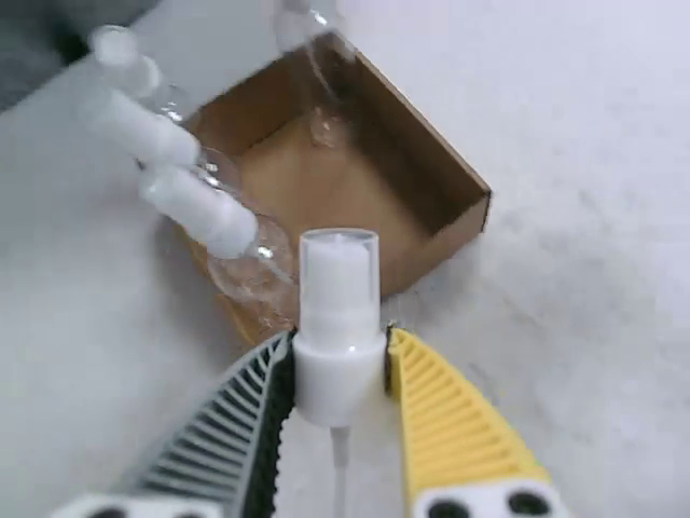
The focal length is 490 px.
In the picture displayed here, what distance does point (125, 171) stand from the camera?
349 millimetres

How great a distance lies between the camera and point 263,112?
0.326 m

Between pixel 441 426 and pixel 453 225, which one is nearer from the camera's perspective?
pixel 441 426

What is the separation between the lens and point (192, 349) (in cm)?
29.4

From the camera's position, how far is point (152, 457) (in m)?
0.085

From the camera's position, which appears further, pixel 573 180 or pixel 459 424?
pixel 573 180

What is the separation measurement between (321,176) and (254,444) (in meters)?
0.249

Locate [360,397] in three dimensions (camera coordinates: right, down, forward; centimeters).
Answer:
(0.3, 3.3, 11.6)

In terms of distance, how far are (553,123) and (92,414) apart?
0.338 m

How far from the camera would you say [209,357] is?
29.1 centimetres

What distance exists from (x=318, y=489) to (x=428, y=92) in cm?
26.2

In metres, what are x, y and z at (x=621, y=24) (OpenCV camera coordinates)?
(0.193, -0.165, 0.342)

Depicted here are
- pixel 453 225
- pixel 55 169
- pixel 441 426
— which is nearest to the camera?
pixel 441 426

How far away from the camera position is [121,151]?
1.167 feet

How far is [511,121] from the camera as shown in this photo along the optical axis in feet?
1.066

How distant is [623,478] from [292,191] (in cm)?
24.5

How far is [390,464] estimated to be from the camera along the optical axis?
257 millimetres

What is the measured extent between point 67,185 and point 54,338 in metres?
0.113

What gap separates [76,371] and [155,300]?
6.2 cm

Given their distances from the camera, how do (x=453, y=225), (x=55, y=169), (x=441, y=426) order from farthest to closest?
(x=55, y=169) > (x=453, y=225) > (x=441, y=426)

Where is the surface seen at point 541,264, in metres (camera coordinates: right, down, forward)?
(0.115, 0.003, 0.289)

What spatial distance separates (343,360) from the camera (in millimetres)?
113

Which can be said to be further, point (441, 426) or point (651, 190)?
point (651, 190)
